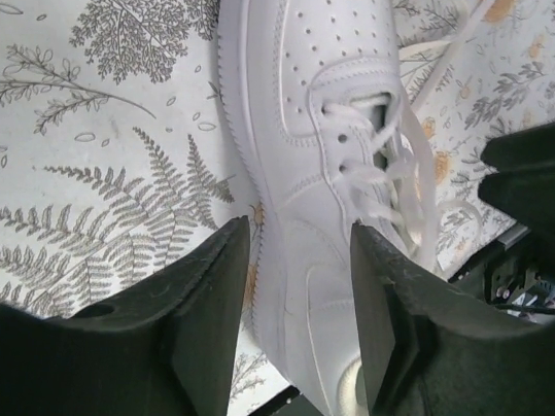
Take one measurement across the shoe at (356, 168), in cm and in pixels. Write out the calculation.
Real size: about 9.2 cm
Endpoints: (251, 177), (431, 163)
Apparent size = sqrt((431 - 251)^2 + (177 - 163)^2) = 181 px
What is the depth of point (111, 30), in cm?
19.8
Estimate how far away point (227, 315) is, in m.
0.101
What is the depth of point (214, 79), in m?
0.232
